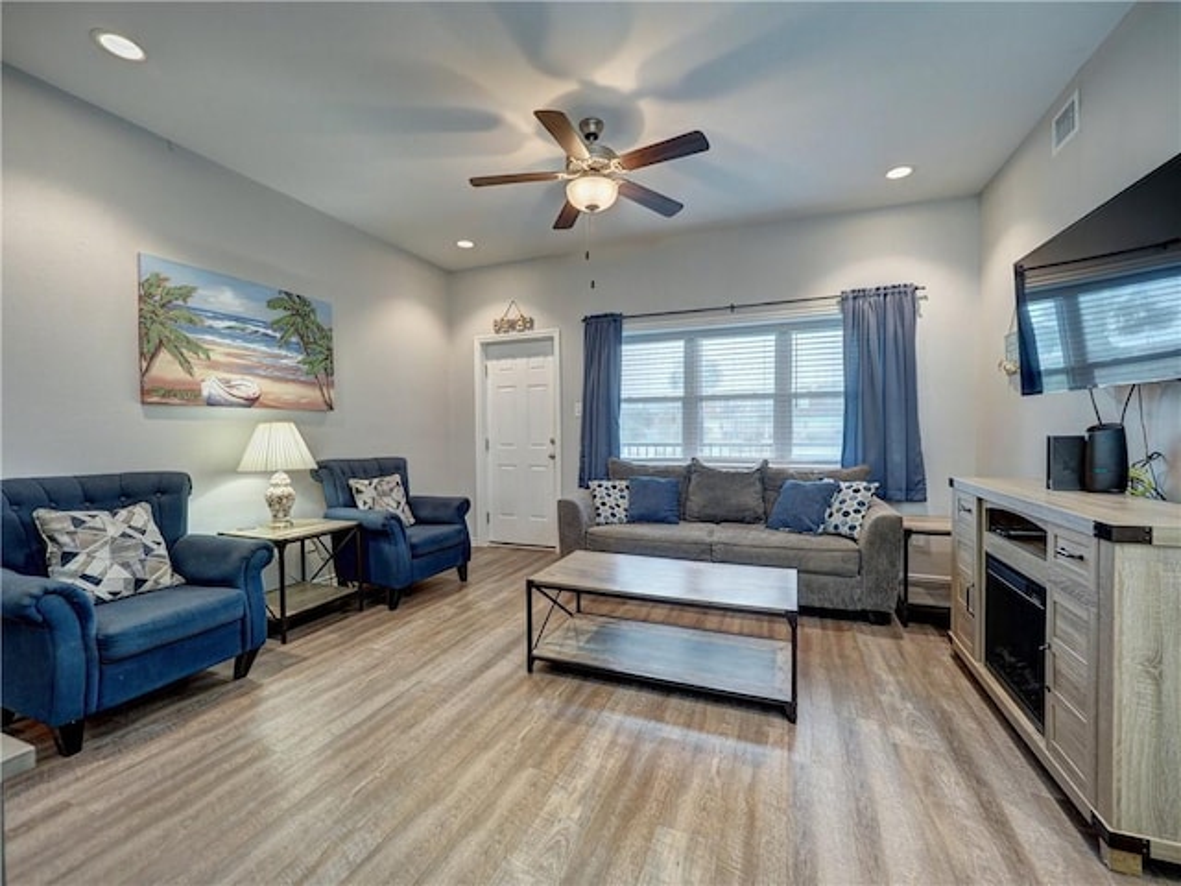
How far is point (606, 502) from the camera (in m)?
4.012
